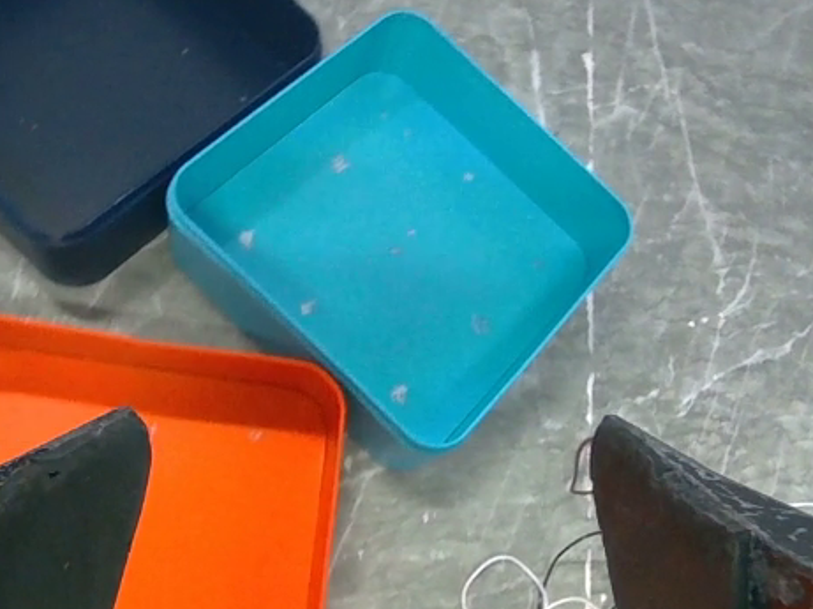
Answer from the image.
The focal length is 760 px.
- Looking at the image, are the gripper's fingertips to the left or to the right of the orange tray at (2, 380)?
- Right.
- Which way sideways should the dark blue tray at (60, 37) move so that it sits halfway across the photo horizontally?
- Right.
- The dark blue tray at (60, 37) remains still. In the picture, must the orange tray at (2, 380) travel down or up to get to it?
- Up.
